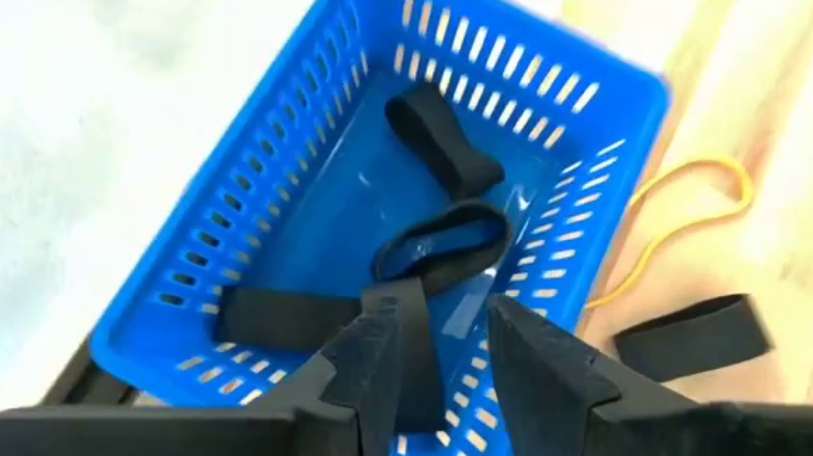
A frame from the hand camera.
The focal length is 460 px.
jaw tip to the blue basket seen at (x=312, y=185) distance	9.7 centimeters
